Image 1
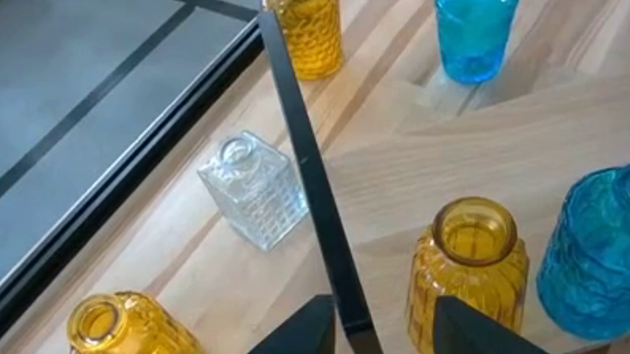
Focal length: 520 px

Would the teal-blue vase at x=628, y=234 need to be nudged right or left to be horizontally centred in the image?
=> left
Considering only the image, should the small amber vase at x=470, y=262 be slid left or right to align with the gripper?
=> left
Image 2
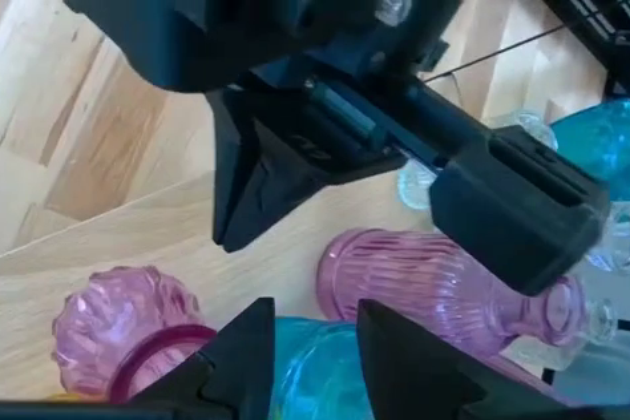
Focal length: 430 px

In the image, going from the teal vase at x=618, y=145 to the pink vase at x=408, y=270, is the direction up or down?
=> down
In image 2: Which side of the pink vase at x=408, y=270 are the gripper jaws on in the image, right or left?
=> left
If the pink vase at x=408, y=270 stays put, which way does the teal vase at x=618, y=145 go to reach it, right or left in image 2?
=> left
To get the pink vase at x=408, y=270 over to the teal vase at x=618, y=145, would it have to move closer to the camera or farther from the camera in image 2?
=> farther
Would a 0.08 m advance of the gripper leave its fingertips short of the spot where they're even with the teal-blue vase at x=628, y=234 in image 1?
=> yes
